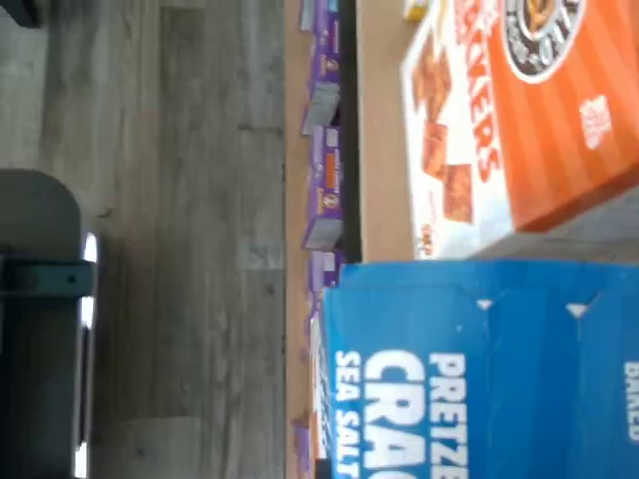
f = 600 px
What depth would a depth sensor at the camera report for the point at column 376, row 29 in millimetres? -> 384 millimetres.
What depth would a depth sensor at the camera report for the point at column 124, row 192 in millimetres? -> 1066 millimetres.
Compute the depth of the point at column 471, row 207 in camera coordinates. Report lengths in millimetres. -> 266 millimetres.
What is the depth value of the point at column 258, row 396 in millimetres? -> 1020 millimetres.
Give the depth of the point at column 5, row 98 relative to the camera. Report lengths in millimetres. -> 1074 millimetres.
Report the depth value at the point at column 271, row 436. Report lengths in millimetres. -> 1007 millimetres.
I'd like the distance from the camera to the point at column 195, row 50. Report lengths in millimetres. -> 1145 millimetres.
